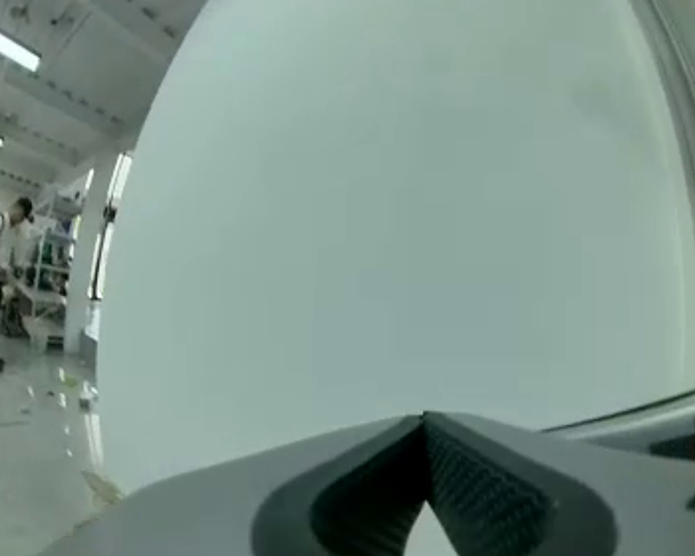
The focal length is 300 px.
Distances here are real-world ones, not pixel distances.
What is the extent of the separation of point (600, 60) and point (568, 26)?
9.4cm

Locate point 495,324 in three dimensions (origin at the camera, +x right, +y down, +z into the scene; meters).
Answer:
(0.172, 0.058, 0.322)

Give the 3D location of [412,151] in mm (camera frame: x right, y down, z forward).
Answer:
(86, -181, 399)

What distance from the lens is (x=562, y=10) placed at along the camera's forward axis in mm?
324

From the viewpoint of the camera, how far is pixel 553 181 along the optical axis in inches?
12.24

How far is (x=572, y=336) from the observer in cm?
28.0

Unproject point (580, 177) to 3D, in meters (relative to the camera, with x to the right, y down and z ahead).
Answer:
(0.292, -0.131, 0.295)

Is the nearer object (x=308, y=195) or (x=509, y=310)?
(x=509, y=310)

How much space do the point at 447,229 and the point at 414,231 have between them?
45 mm

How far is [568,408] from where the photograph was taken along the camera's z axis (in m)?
0.272

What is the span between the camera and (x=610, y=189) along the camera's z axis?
0.904 ft

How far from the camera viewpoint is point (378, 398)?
0.375 metres

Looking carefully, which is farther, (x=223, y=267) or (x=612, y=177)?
(x=223, y=267)

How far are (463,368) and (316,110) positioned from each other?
0.470 meters

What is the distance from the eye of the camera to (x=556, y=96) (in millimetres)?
318

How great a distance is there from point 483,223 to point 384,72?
1.047 feet

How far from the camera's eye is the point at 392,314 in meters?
0.380

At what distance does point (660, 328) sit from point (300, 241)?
500mm

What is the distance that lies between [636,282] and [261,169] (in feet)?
1.938

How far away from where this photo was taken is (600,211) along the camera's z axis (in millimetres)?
280

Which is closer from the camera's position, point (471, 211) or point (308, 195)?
point (471, 211)
